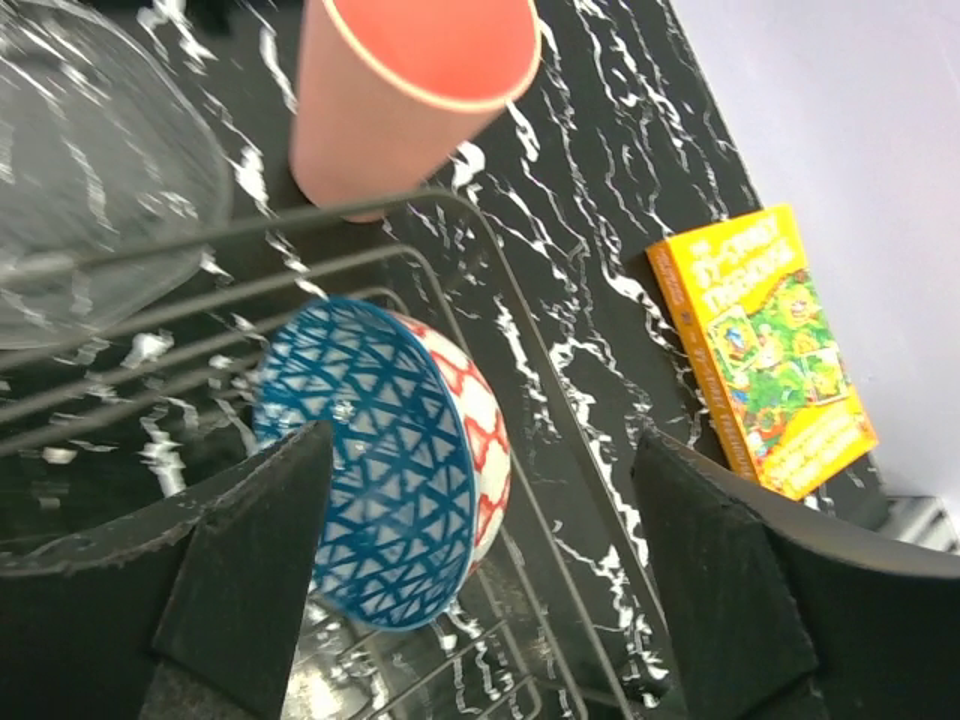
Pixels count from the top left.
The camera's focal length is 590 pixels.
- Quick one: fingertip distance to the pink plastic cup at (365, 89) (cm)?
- The pink plastic cup at (365, 89) is 13.4 cm away.
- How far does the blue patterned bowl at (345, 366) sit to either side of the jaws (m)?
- 0.053 m left, more or less.
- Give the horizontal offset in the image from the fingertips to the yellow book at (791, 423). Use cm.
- Maybe 21.7 cm right.
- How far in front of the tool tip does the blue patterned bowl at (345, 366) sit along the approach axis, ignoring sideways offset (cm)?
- Something like 6.7 cm.
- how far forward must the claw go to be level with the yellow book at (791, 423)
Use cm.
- 15.1 cm or so.
